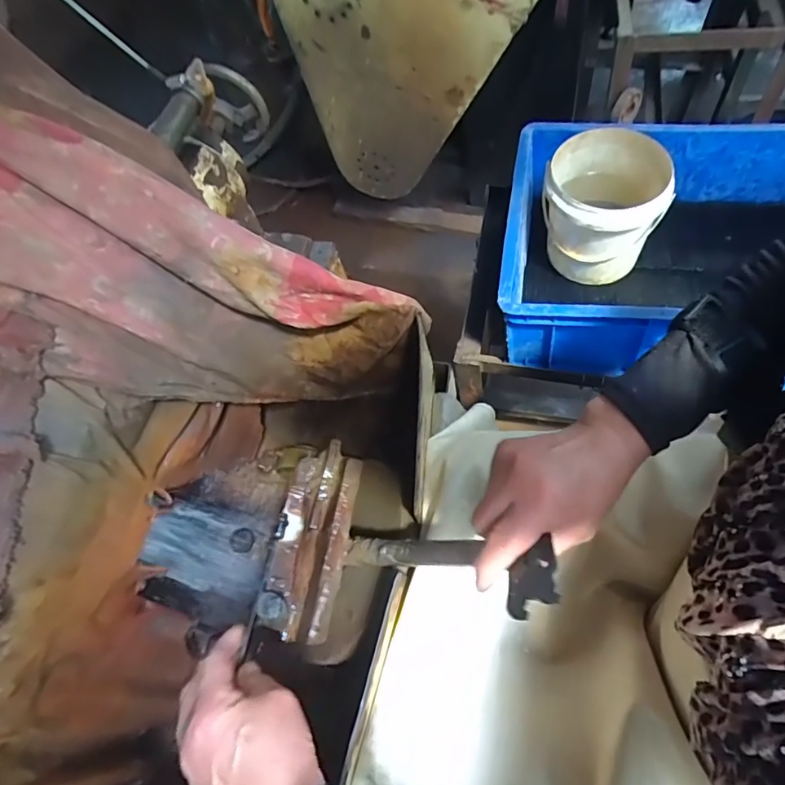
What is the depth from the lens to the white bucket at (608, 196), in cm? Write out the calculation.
Opposite edges: (608, 126), (608, 285)
True size parallel to the image plane ≈ 22.5 cm
Apparent size = 285 - 126 = 159 px
Focal length ≈ 500 px
Distance = focal length × true size / apparent size = 500 × 22.5 / 159 = 70.8 cm
